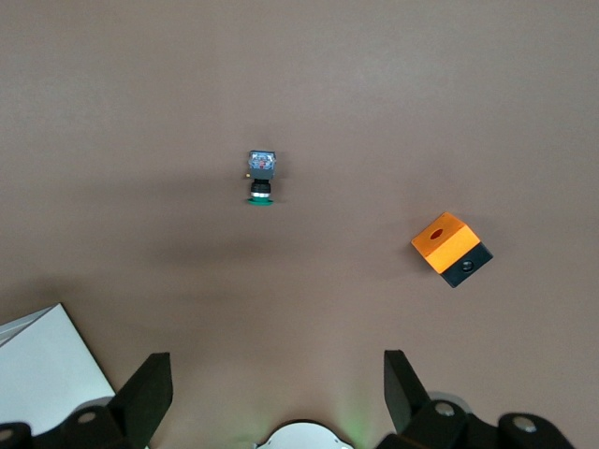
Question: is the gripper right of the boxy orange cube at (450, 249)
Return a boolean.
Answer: False

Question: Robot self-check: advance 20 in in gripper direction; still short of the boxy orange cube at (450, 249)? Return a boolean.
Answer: False

